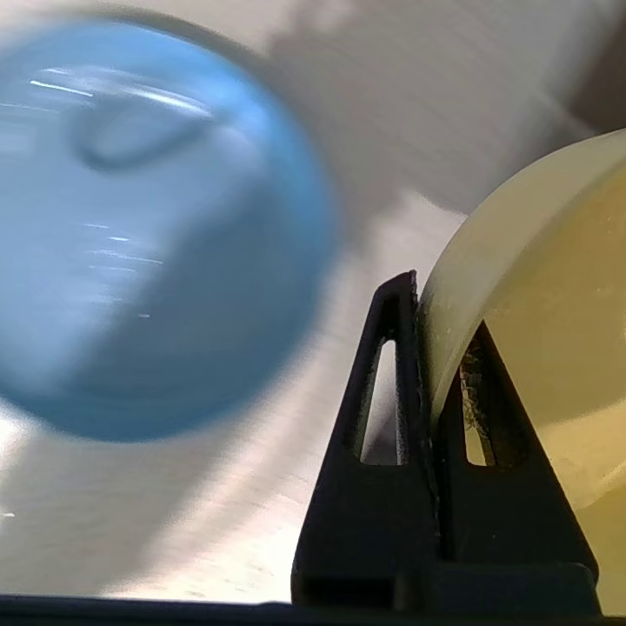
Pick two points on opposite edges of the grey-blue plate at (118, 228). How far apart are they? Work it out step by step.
Actual span ≈ 20.4 cm
Opposite edges: (15, 405), (220, 57)
Apparent span = sqrt((220 - 15)^2 + (405 - 57)^2) = 404 px
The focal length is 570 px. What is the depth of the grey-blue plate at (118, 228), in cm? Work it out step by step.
Depth = focal length * actual span / apparent span = 570 * 20.4 / 404 = 28.8 cm
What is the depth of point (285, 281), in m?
0.318
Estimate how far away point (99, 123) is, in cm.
27.4
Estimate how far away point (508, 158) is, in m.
0.339
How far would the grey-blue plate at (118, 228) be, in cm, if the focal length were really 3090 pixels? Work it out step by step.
Depth = focal length * actual span / apparent span = 3090 * 20.4 / 404 = 156.0 cm
